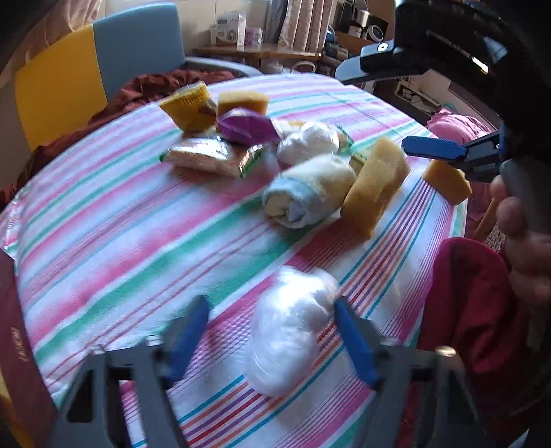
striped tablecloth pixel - [103, 241]
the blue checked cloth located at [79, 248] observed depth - Not in this picture.
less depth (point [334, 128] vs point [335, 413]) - Point [335, 413].
